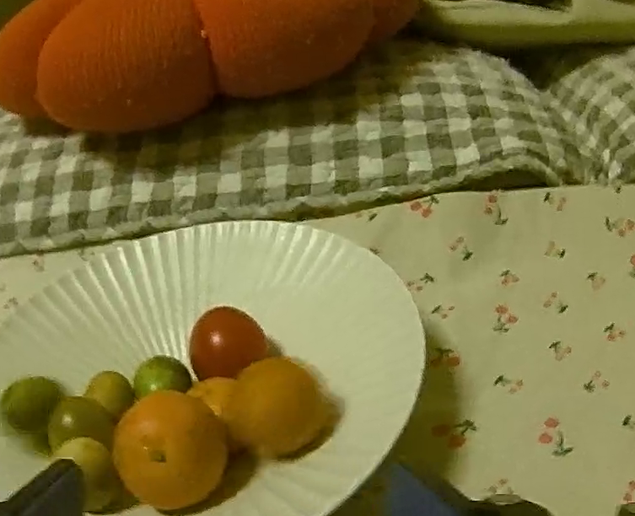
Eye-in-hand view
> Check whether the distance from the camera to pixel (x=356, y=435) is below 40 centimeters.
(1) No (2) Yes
2
